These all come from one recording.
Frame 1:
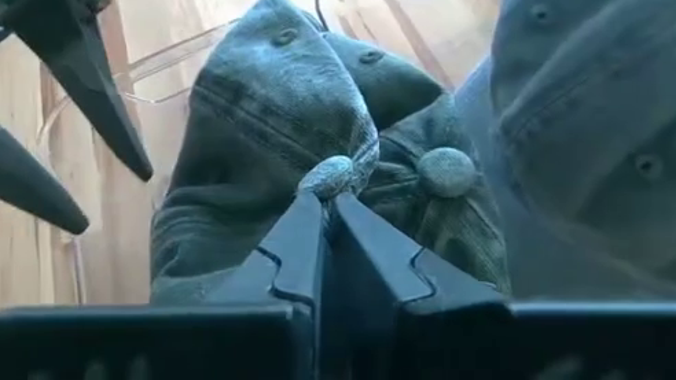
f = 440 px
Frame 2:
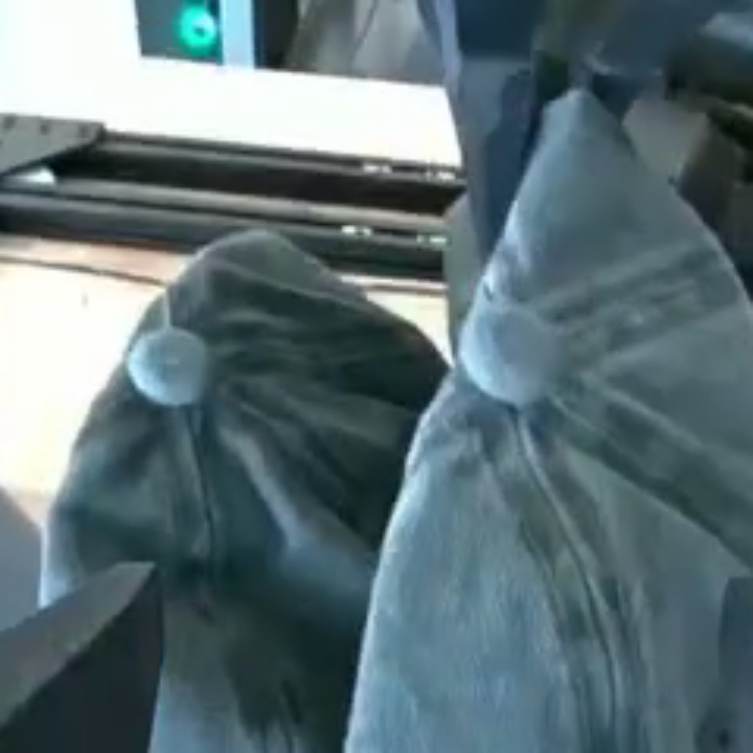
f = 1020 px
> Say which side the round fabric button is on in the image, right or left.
Left
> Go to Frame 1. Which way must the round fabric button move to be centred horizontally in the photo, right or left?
Left
